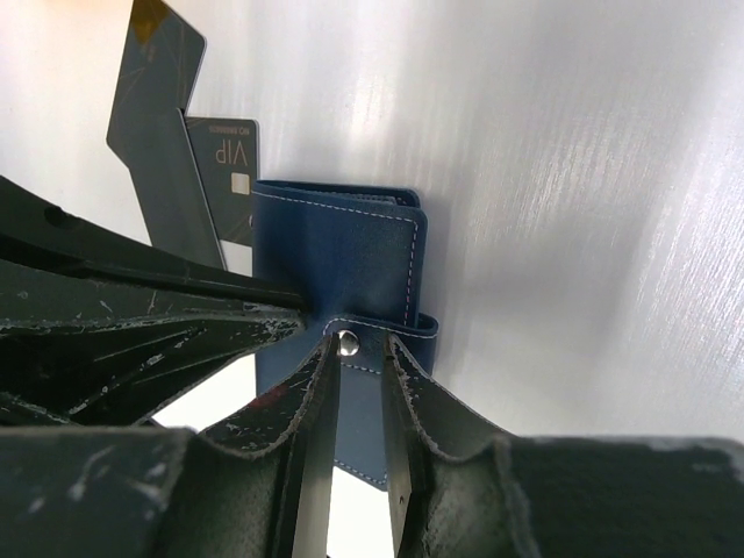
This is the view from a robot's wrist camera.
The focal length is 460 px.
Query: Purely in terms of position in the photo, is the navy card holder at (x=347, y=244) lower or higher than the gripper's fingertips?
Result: Higher.
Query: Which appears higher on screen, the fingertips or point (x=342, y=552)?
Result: The fingertips.
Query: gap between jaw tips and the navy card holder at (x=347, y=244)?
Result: 3.4 cm.
